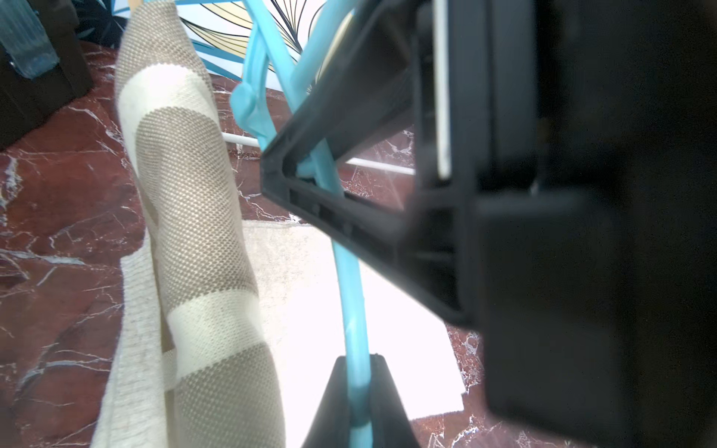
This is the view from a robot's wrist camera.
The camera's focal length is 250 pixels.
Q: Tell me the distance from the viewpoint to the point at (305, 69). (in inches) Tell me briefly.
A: Measured from the camera, the point at (305, 69) is 3.3 inches away.
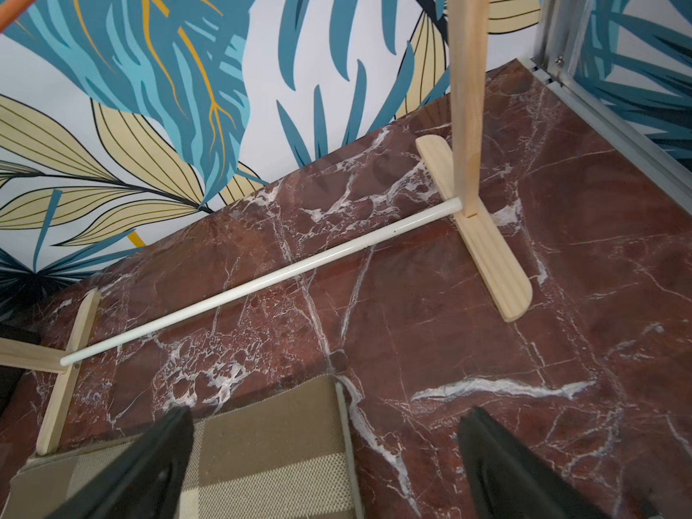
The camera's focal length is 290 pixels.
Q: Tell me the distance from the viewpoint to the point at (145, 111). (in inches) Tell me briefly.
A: Measured from the camera, the point at (145, 111) is 13.5 inches away.
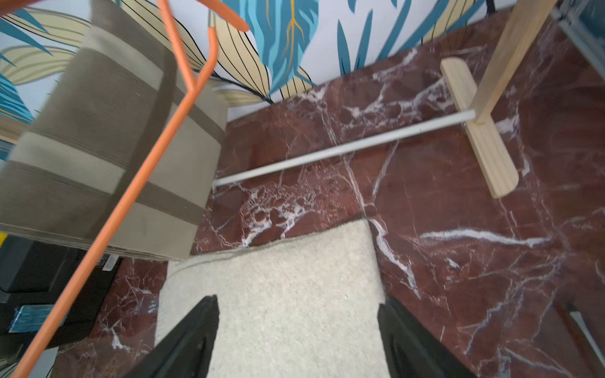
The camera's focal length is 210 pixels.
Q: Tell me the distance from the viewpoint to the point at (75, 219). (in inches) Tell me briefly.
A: Measured from the camera, the point at (75, 219) is 9.4 inches away.
